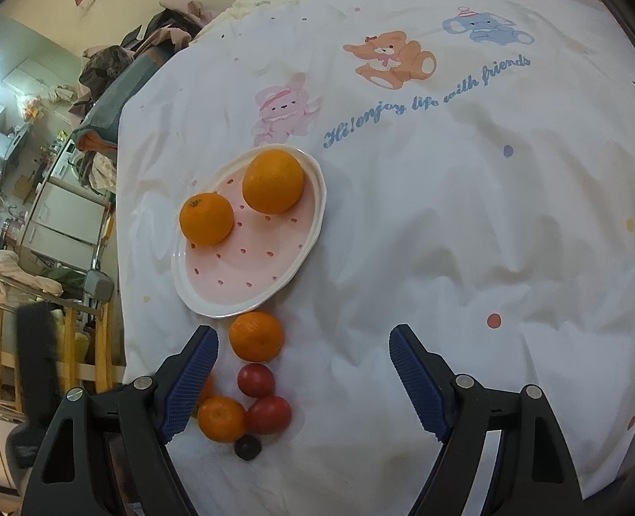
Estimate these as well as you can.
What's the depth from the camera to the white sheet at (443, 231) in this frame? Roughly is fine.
About 17 cm
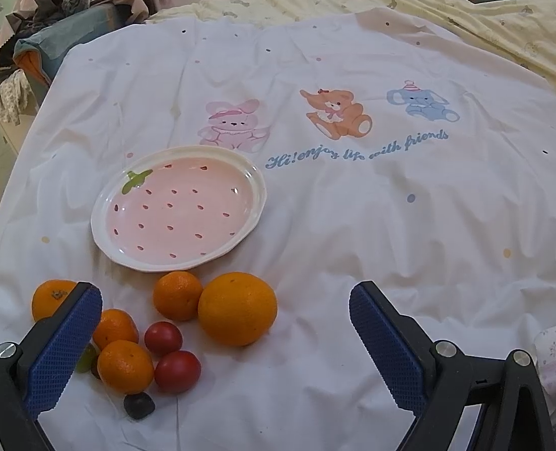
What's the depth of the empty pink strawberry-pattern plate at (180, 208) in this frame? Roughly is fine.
About 35 cm
